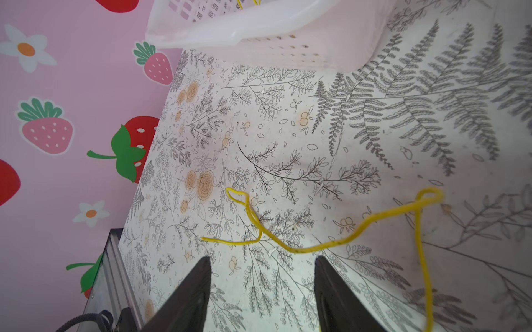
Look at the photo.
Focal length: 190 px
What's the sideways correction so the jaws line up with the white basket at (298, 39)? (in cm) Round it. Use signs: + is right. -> 2
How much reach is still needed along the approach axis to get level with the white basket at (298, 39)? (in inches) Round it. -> 3
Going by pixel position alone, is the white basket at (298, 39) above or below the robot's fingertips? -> above
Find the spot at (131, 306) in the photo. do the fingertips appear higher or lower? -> higher
